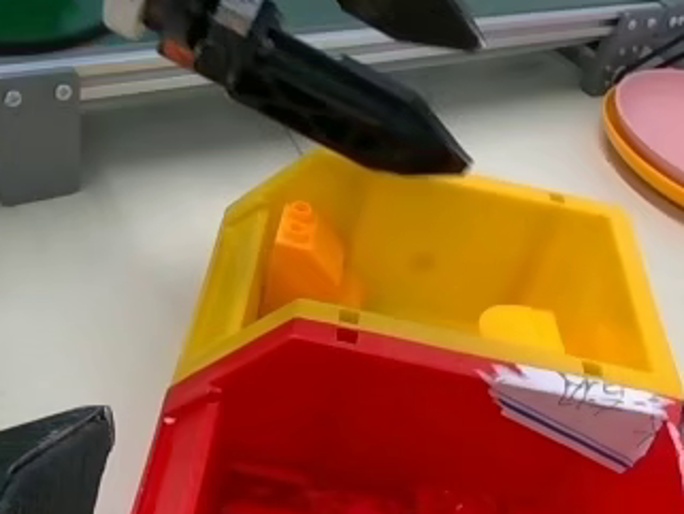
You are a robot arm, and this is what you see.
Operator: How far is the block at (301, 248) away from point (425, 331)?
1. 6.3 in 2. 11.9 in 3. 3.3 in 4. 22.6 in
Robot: 3.
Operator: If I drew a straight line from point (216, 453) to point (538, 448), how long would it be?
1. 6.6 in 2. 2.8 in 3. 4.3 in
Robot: 3.
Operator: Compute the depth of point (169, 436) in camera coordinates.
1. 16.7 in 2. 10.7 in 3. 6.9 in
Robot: 2.
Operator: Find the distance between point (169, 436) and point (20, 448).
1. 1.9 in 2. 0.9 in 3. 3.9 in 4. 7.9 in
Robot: 4.
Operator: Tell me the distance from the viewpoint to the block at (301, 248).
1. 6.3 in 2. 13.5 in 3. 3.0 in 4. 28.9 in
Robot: 2.
